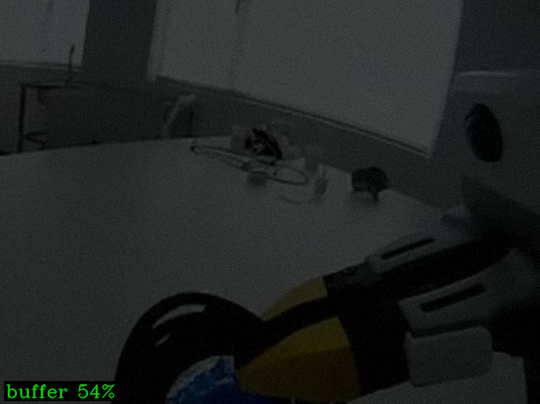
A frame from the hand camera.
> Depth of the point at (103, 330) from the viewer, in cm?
41
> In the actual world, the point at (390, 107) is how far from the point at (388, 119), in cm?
6
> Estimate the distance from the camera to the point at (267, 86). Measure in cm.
240
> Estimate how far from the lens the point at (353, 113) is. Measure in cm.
222
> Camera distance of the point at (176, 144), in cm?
150
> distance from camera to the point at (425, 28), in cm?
196
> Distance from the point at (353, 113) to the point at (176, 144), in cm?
108
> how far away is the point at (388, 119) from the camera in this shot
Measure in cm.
214
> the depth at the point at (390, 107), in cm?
212
